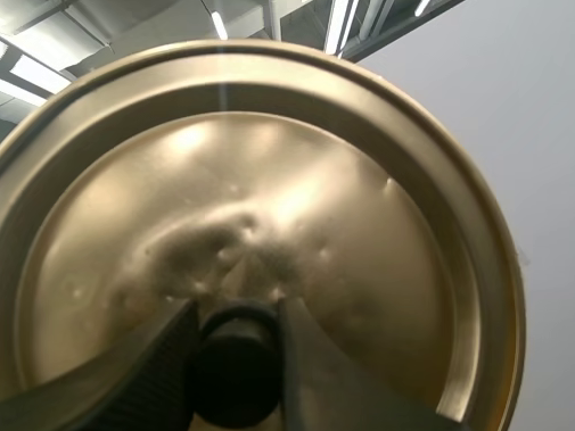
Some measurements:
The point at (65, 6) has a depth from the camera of 171 cm.
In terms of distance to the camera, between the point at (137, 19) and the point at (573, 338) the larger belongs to the point at (137, 19).
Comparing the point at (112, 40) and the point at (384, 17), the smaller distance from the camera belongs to the point at (112, 40).
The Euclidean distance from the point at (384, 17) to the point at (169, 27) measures 157 cm.
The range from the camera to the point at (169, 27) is 228 cm.
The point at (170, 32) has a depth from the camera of 233 cm.
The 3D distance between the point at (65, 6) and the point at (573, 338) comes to 196 cm.
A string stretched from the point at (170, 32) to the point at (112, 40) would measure 35 cm.
